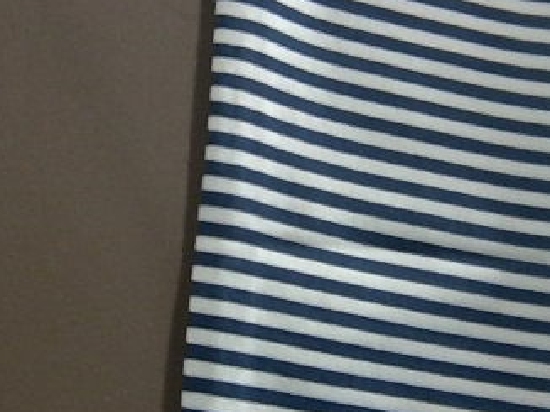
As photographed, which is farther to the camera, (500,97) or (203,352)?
(500,97)

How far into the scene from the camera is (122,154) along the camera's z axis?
0.170m

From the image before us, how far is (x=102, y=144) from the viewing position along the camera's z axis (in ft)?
0.556

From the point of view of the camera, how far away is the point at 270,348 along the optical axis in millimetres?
172

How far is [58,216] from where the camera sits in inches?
6.52

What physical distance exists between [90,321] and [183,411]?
0.027m

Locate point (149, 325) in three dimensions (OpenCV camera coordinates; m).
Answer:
(-0.027, 0.026, 0.168)

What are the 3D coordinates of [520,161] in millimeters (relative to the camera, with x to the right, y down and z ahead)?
(57, -10, 192)

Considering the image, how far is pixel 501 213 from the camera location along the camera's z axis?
18.9cm

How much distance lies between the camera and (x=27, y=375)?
16.1cm

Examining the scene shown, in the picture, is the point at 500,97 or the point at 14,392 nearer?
the point at 14,392

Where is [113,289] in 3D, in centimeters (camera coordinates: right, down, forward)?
(-3.5, 1.8, 16.7)

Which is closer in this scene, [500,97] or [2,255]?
[2,255]

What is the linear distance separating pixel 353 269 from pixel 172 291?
41 millimetres

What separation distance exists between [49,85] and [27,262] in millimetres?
39

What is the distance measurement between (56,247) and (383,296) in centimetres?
7.3

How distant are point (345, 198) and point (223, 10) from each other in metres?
0.051

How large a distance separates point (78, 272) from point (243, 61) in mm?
60

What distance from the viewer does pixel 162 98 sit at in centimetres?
17.4

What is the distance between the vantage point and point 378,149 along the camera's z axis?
18.4 cm

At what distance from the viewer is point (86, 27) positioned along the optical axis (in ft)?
0.561
